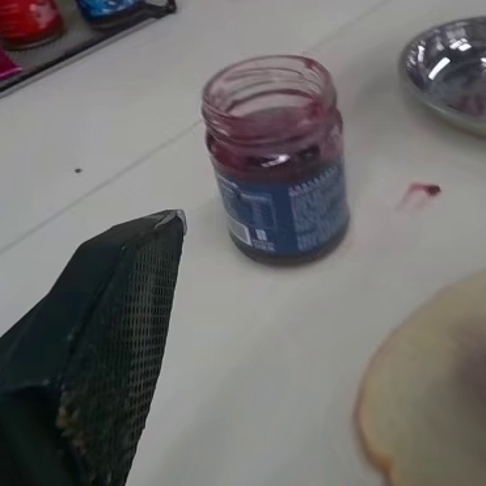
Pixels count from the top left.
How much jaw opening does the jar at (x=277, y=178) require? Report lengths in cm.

About 5.1 cm.

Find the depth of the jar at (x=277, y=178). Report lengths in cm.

About 20.0 cm.

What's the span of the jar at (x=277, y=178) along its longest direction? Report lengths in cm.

About 9.0 cm.

